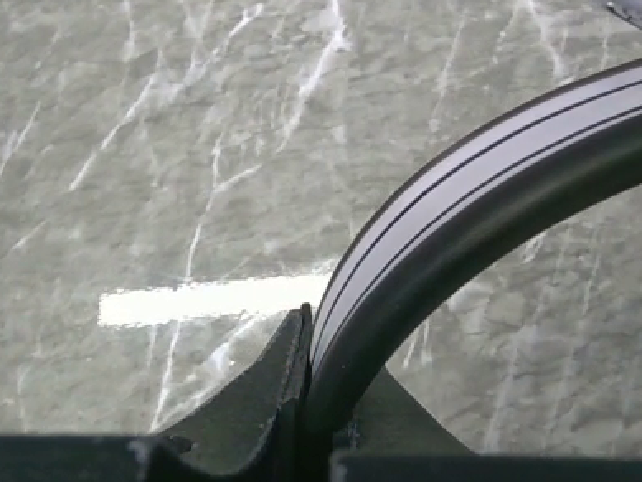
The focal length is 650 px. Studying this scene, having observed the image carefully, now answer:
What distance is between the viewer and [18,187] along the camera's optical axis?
1.253 feet

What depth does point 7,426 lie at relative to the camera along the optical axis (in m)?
0.359

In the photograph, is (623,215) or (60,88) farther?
(60,88)

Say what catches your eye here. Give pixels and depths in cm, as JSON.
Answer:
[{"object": "headband", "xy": [527, 167], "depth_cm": 7.8}]

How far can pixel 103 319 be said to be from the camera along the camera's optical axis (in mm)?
365

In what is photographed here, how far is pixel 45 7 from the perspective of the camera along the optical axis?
400 millimetres

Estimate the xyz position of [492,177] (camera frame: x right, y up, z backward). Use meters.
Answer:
(0.022, 0.008, -0.082)

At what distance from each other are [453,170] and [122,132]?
32.4cm

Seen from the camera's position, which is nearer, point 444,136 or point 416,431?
point 416,431

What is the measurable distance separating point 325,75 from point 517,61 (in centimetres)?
11.1

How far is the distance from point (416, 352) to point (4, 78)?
29.0cm

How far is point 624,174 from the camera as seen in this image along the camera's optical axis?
7.2 centimetres

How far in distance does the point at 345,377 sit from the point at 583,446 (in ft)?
0.960

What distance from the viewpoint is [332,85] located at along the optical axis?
375 millimetres

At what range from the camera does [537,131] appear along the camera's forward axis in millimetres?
83

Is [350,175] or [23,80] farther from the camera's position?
[23,80]

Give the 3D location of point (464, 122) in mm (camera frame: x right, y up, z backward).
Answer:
(82, 67, -365)

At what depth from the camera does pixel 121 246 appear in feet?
1.216
